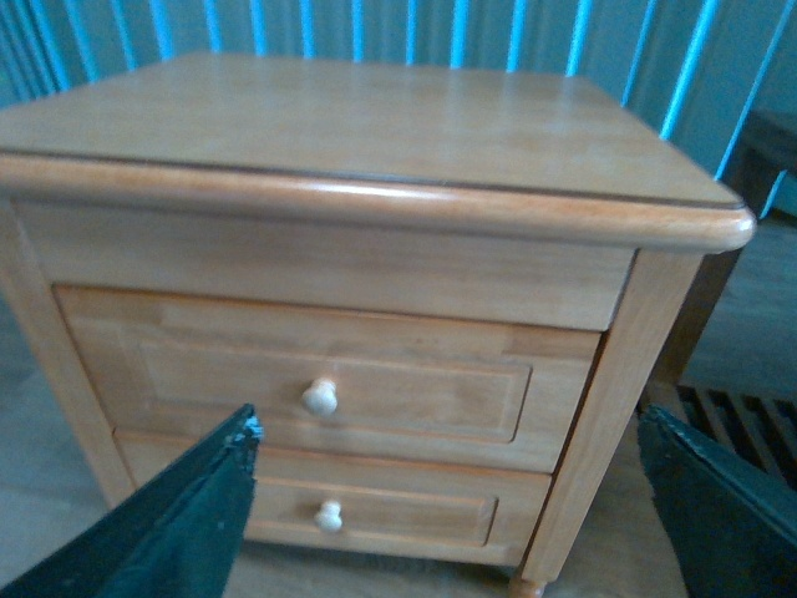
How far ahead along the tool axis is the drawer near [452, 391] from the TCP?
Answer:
0.202 meters
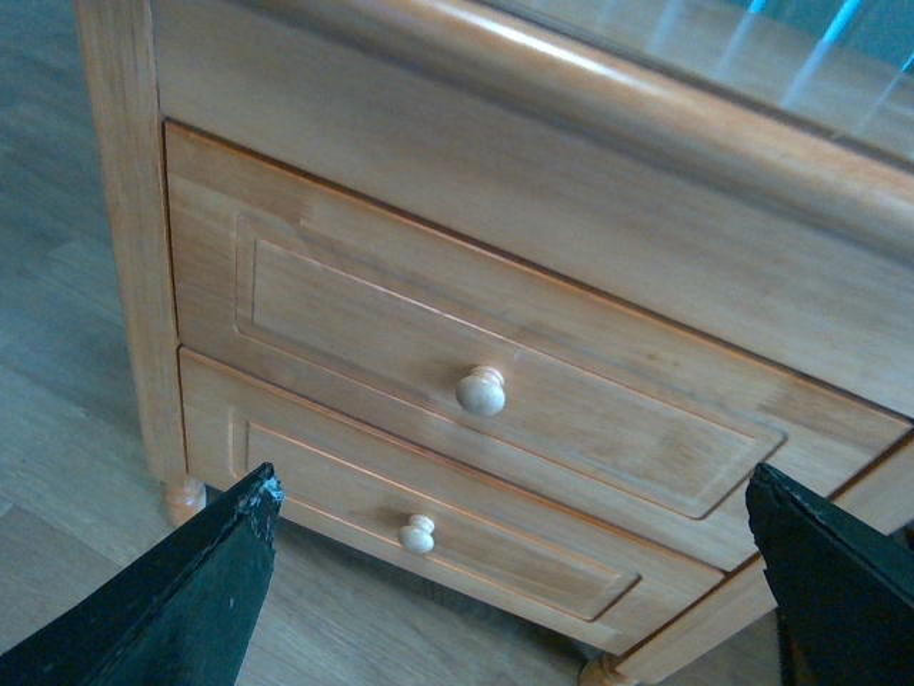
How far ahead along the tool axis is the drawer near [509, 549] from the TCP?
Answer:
0.195 meters
